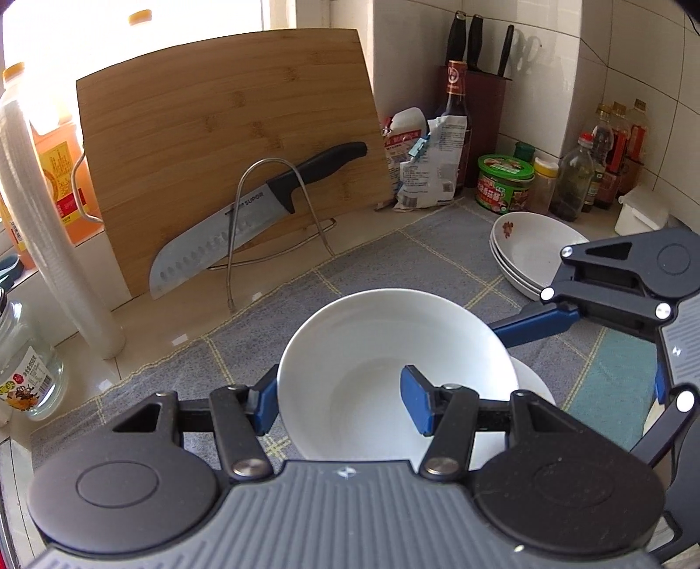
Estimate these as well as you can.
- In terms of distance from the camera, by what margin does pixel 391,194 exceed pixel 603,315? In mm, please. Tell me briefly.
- From the viewpoint, pixel 391,194 is farther than pixel 603,315 by approximately 317 mm.
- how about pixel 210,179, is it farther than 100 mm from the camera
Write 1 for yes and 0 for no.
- 1
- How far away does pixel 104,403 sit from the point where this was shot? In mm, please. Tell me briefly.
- In camera coordinates, pixel 104,403 has a depth of 251 mm.
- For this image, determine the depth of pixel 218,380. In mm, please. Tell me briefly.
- Looking through the camera, pixel 218,380 is about 282 mm away.
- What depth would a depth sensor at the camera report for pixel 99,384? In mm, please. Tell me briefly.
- The estimated depth of pixel 99,384 from the camera is 269 mm.
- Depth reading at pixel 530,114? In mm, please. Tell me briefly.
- Relative to the camera, pixel 530,114 sits at a depth of 473 mm.
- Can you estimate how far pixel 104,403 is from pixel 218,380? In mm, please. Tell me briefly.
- The vector from pixel 218,380 to pixel 104,403 has a length of 135 mm.
